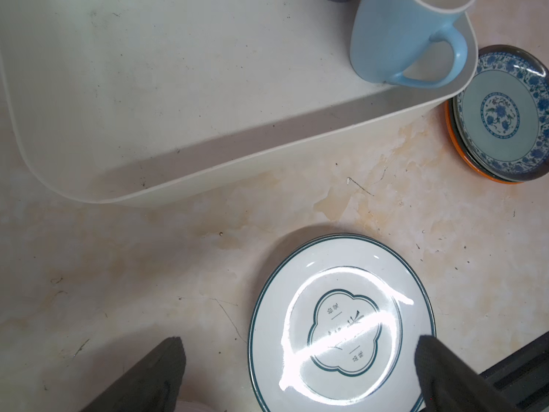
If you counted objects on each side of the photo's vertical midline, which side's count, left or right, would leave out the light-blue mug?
left
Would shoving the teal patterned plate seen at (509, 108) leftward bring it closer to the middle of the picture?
yes
